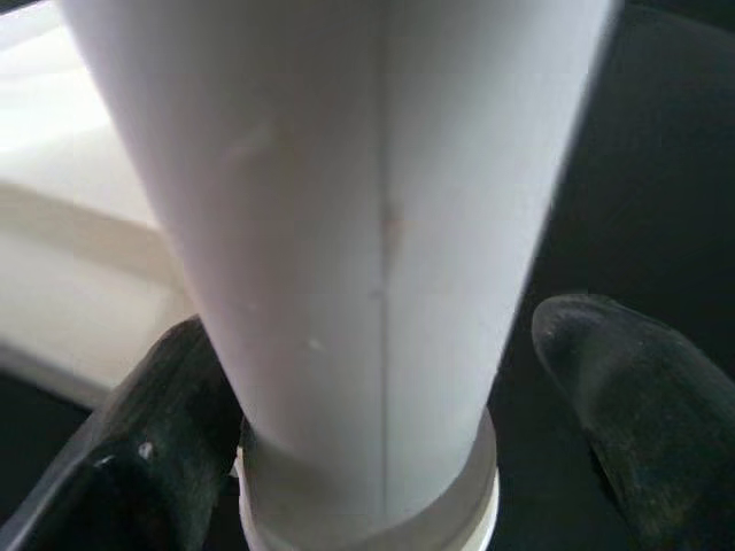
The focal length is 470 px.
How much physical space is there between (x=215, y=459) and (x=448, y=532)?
0.038m

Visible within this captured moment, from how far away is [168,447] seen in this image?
0.060 meters

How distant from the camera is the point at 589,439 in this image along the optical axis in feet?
0.256

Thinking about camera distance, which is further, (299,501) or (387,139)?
(299,501)

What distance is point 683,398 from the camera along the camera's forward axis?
0.207ft

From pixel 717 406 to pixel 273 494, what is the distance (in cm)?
6.3

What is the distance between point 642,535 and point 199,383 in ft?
0.220

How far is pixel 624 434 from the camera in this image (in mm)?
69

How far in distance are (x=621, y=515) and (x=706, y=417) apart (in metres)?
0.028

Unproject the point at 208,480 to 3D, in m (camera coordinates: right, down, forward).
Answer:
(-0.022, 0.030, 0.065)

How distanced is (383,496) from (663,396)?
0.042 meters

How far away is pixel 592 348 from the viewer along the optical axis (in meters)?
0.079

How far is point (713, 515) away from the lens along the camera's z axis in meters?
0.058

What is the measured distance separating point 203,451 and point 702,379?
0.228ft

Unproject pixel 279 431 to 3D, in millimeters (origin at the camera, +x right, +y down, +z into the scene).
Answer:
(-12, 22, 65)

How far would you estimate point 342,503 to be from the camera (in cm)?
6.6

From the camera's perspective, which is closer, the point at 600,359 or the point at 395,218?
the point at 395,218

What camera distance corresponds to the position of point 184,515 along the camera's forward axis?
2.42 inches

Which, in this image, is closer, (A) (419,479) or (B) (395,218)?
(B) (395,218)

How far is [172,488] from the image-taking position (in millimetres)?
60

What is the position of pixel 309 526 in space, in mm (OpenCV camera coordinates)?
(-9, 38, 69)
